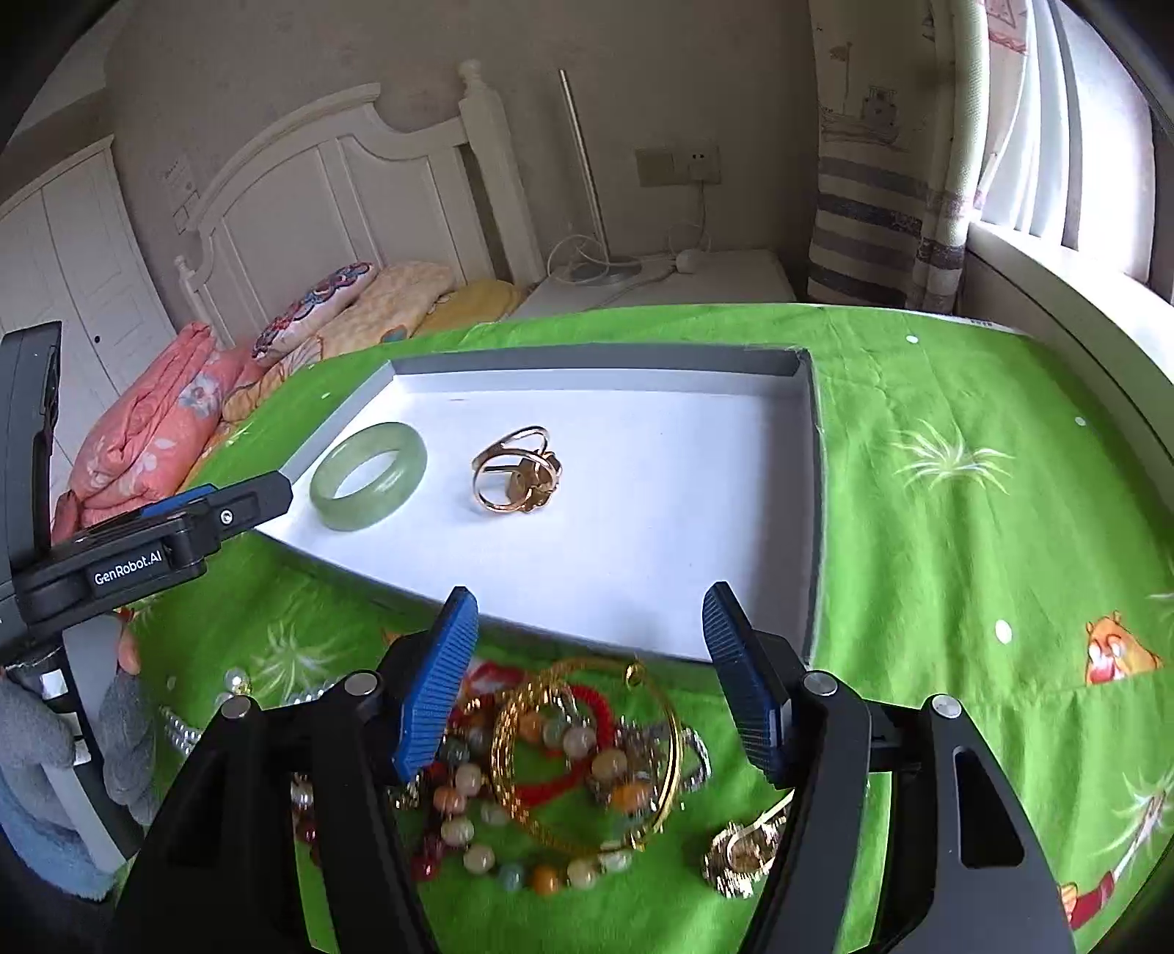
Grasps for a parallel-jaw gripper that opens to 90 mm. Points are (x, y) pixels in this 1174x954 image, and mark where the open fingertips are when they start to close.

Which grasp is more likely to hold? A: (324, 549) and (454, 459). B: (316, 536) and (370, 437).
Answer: B

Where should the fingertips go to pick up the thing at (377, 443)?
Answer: [[314, 523], [431, 437]]

